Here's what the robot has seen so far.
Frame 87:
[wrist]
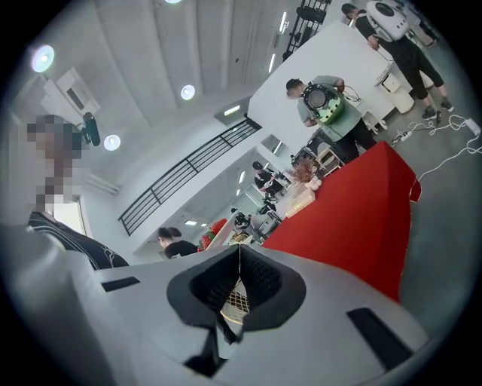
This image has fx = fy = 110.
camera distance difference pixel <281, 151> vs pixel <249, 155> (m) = 1.41
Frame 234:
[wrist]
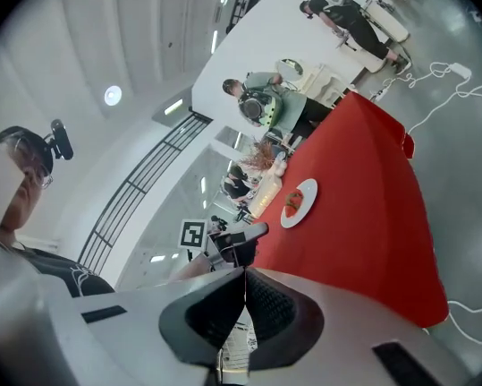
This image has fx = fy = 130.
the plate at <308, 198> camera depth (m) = 0.31
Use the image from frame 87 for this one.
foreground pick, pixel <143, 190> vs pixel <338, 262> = pixel <338, 262>
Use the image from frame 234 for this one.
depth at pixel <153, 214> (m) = 2.68
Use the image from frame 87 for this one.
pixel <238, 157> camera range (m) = 3.56
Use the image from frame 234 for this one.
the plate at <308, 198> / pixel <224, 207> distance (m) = 5.44
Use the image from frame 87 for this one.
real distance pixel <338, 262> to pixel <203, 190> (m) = 3.46
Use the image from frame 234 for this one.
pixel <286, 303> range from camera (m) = 0.06
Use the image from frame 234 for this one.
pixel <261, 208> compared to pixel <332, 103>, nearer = pixel <261, 208>
